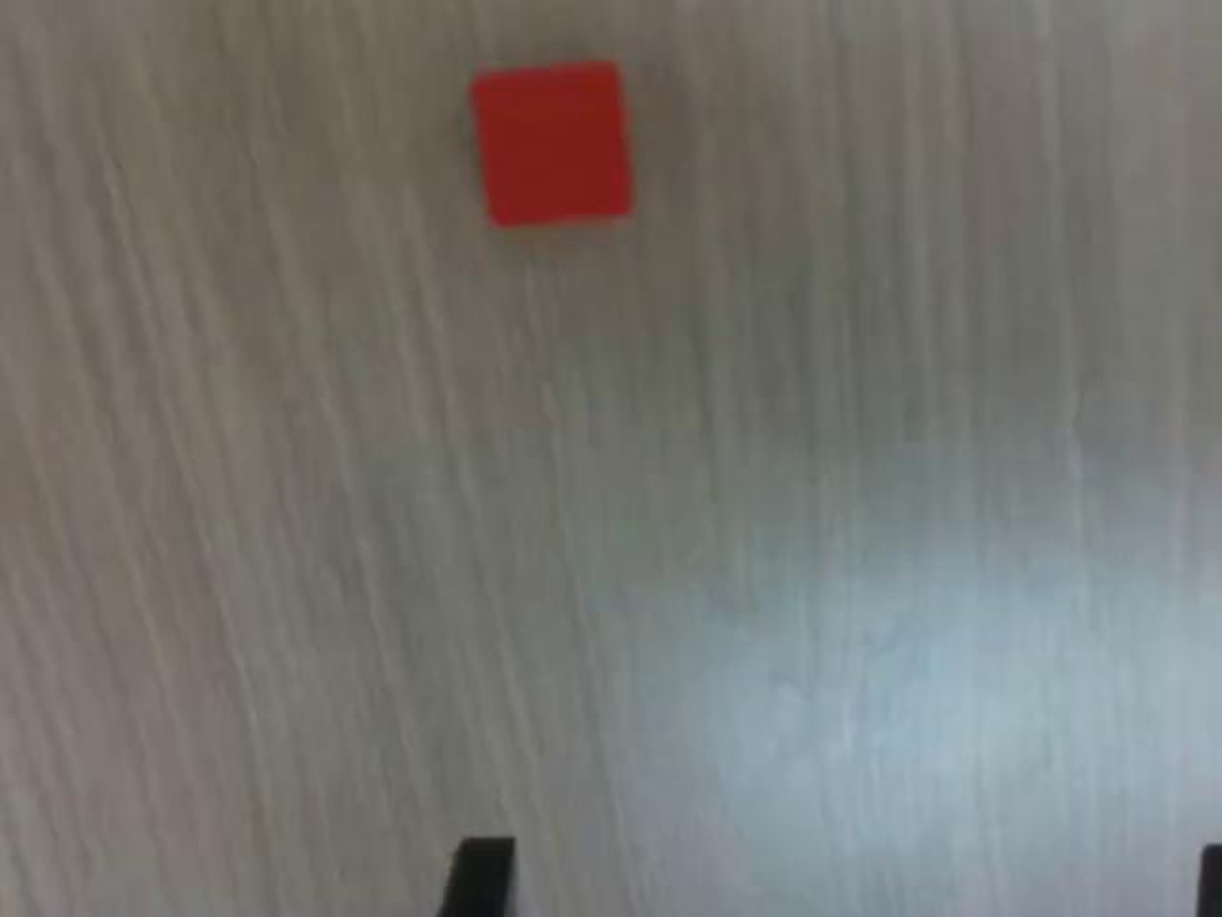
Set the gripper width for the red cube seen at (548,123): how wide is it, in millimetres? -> roughly 24 mm
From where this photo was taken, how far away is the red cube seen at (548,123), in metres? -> roughly 0.195 m
